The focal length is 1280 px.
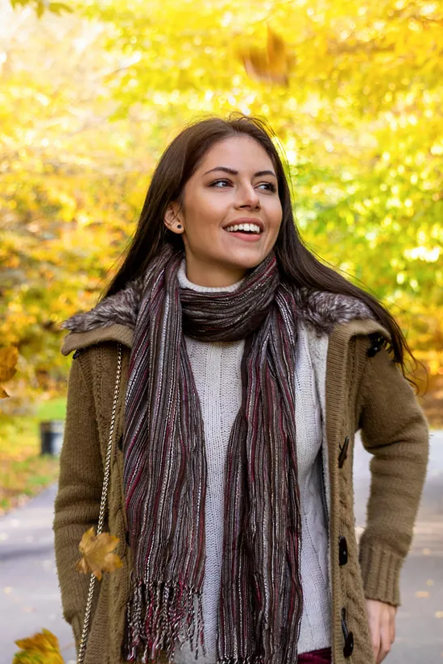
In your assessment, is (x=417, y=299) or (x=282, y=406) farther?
(x=417, y=299)

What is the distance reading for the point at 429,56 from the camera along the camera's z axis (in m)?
6.90

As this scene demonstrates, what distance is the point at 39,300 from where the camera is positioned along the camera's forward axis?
17.7 m

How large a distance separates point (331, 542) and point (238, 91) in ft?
22.6

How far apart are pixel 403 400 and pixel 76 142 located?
47.5 ft

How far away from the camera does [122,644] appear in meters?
2.41

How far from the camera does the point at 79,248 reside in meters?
17.0

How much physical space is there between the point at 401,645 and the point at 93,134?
1072 centimetres

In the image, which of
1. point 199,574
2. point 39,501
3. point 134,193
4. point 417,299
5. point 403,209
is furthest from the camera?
point 39,501

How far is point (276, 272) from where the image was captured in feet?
8.76

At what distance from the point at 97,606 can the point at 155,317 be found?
0.58 m

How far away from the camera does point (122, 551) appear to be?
2.50 metres

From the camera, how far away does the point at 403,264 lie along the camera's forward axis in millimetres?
10130

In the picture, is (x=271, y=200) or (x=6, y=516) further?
(x=6, y=516)

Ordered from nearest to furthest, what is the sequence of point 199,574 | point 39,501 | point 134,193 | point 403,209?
1. point 199,574
2. point 403,209
3. point 134,193
4. point 39,501

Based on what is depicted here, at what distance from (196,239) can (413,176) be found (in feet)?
22.3

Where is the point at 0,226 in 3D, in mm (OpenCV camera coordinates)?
(-2910, -1378, 17140)

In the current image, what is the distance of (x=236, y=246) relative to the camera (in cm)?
261

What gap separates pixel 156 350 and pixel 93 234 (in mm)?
14746

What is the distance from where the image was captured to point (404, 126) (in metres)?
8.83

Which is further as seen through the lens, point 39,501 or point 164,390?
point 39,501

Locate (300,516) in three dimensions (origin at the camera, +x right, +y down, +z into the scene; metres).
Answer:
(0.15, 0.35, 2.45)

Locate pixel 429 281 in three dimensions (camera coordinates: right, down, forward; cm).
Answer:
(199, -48, 1228)
